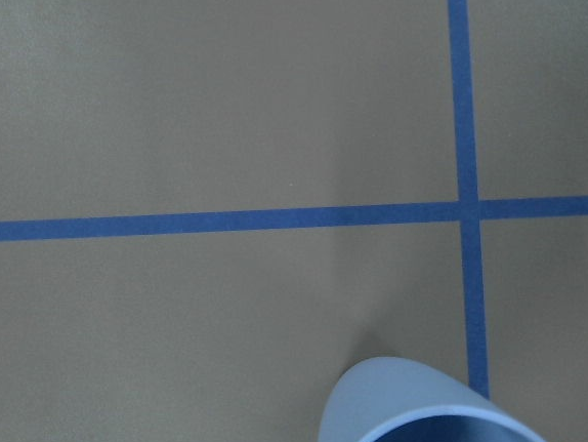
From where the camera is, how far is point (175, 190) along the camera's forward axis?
0.24 m

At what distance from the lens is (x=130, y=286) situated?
0.798 feet

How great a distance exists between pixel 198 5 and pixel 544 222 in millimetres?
210

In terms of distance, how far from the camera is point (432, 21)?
0.25 m

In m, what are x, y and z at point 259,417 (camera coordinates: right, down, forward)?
(-0.018, 0.100, 0.243)

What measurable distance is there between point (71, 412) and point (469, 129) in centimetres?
25.0

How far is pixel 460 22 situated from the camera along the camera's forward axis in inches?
9.68

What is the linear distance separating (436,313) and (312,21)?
0.16 metres

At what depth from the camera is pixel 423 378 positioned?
17.6cm

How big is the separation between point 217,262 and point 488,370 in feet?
0.49

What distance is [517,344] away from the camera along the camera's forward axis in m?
0.24

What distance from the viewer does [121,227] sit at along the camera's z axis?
0.24 m

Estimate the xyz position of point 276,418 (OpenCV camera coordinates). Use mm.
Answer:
(-9, 101, 243)

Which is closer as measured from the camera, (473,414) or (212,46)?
(473,414)

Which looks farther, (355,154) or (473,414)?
(355,154)

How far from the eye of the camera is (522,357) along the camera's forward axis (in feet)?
0.80

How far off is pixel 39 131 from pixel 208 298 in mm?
123

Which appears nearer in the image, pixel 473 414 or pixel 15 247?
pixel 473 414

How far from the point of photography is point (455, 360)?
24.3 centimetres

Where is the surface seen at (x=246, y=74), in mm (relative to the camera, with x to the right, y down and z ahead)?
(-25, -75, 245)

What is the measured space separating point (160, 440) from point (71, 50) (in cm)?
20.5
